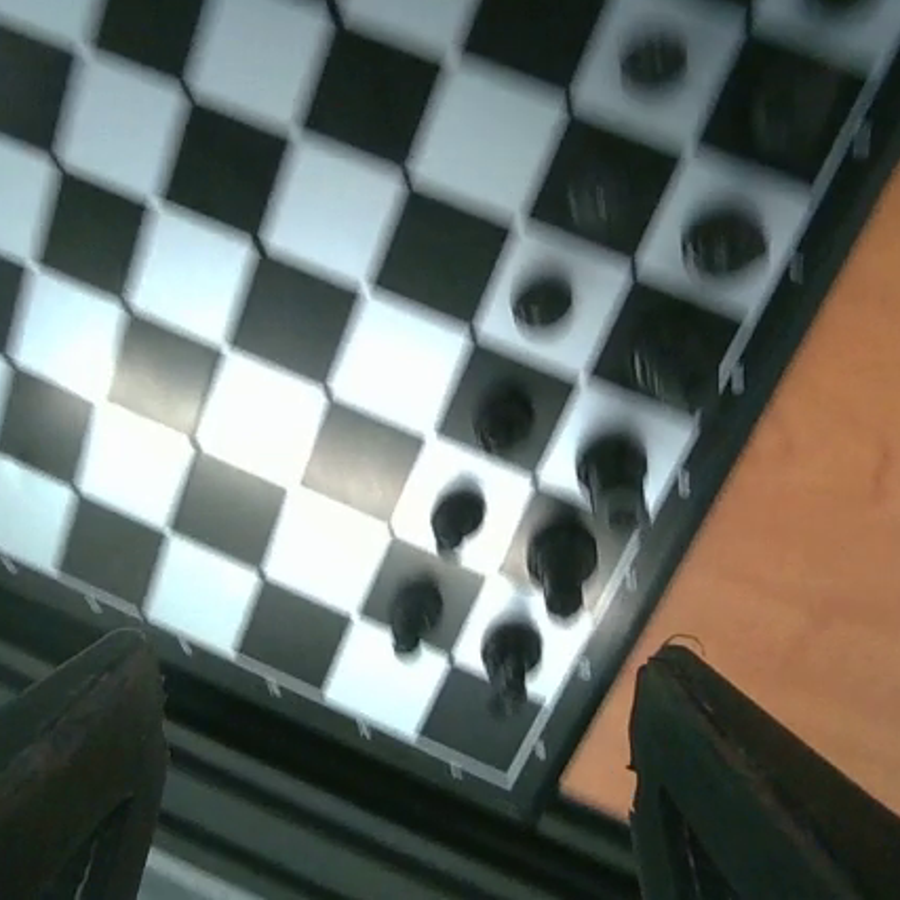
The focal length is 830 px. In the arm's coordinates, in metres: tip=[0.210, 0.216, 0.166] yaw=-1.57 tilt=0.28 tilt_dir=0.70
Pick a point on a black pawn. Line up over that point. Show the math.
Black pawn: pixel (513, 648)
Spot straight below the gripper: (499, 404)
Gap right in the image ≈ 0.007 m
Gap up in the image ≈ -0.073 m
Image right, in the arm's axes = (cos(yaw), sin(yaw)) = (cos(-1.57), sin(-1.57)) = (0.001, -1.000)
Image up, in the arm's axes = (-sin(yaw), cos(yaw)) = (1.000, 0.001)
Move = gap right × image right + gap up × image up = 0.007 × (0.001, -1.000) + (-0.073) × (1.000, 0.001) = (-0.073, -0.007) m
Target = tip + move = (0.210, 0.216) + (-0.073, -0.007) = (0.137, 0.209) m
Distance to move = √((-0.073)² + (-0.007)²) = 0.073 m
Lined up before the move (within 0.02 m)? 0.073 ≥ 0.02, so no
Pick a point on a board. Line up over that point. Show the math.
Board: pixel (317, 272)
Spot straight below the gripper: (499, 404)
Gap right in the image ≈ -0.051 m
Gap up in the image ≈ 0.034 m
Image right, in the arm's axes = (cos(yaw), sin(yaw)) = (cos(-1.57), sin(-1.57)) = (0.001, -1.000)
Image up, in the arm's axes = (-sin(yaw), cos(yaw)) = (1.000, 0.001)
Move = gap right × image right + gap up × image up = -0.051 × (0.001, -1.000) + 0.034 × (1.000, 0.001) = (0.034, 0.051) m
Target = tip + move = (0.210, 0.216) + (0.034, 0.051) = (0.244, 0.267) m
Distance to move = √(0.034² + 0.051²) = 0.061 m
Lined up before the move (within 0.02 m)? 0.061 ≥ 0.02, so no
